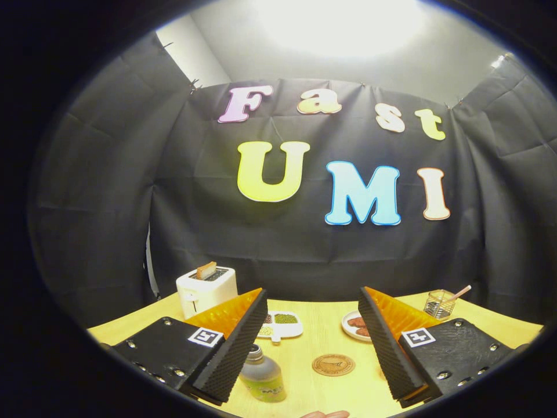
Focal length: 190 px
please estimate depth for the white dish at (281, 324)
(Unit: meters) 0.476 meters.
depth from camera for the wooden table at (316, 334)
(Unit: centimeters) 42.0 centimeters.
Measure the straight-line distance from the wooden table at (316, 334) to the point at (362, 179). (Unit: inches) 27.2 inches.
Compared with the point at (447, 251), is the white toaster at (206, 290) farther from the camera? No.
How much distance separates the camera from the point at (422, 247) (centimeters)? 65.5 centimeters.
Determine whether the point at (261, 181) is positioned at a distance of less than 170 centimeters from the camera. Yes.
